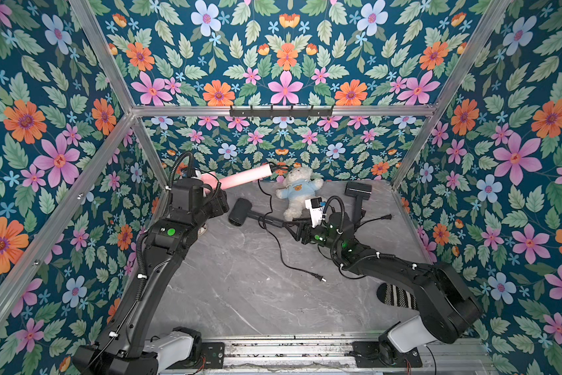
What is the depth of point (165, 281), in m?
0.459
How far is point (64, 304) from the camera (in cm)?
67.8
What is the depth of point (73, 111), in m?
0.703
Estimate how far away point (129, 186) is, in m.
0.981
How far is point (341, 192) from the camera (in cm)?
120.1
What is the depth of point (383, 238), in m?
1.029
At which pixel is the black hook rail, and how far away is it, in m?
(271, 112), 0.942 m
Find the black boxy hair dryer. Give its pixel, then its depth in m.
(361, 191), 1.122 m
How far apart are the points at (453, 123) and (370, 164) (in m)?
0.359
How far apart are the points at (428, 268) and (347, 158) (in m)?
0.758
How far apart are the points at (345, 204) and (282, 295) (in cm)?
52.4
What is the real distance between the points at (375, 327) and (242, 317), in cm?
45.0
